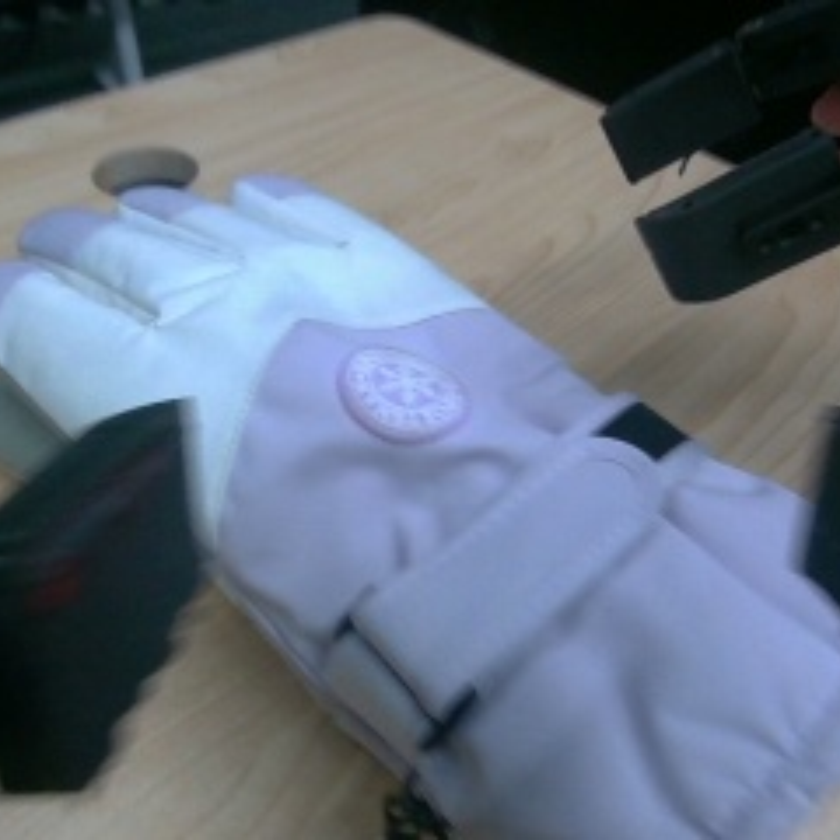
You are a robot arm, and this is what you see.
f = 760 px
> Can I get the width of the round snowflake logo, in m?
0.028 m or so.
